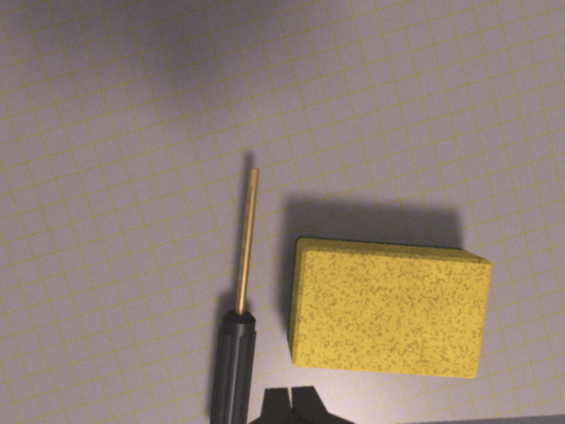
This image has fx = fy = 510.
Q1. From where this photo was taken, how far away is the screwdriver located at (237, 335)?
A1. 280 mm.

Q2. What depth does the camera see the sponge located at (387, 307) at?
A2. 269 mm.

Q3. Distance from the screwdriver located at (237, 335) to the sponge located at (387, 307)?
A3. 83 mm.

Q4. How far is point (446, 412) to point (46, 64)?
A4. 313 mm.

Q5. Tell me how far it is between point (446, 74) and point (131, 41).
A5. 178 mm.

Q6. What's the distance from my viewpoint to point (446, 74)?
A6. 293 mm.

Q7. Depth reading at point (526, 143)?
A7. 301 mm.

